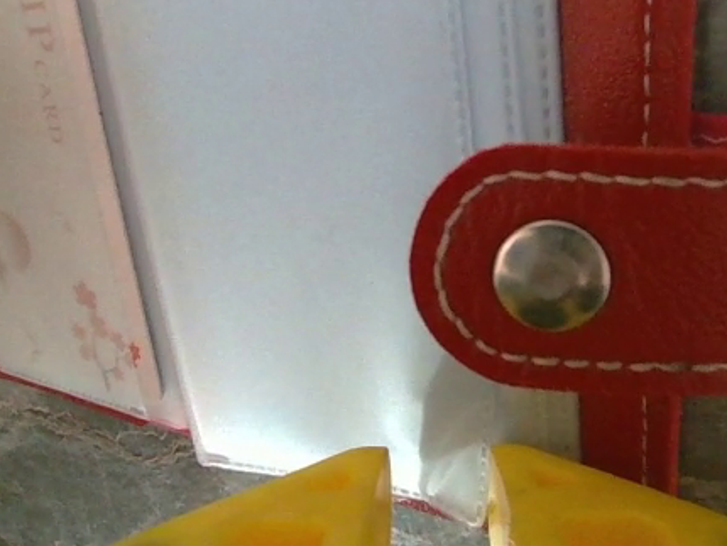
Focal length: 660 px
Give me the depth of the surface at (604, 125). Answer in inches. No need to be exact.

3

From where the camera is, is the surface at (582, 489) the more distant one compared to the surface at (71, 509)? Yes or no?

No

Say the depth of the surface at (163, 477). Answer in inches. No need to be exact.

6

How far back from the lens is the surface at (656, 433) (inches)? No need to be exact.

3

Range to the surface at (641, 333) (inches)? No need to be exact.

2

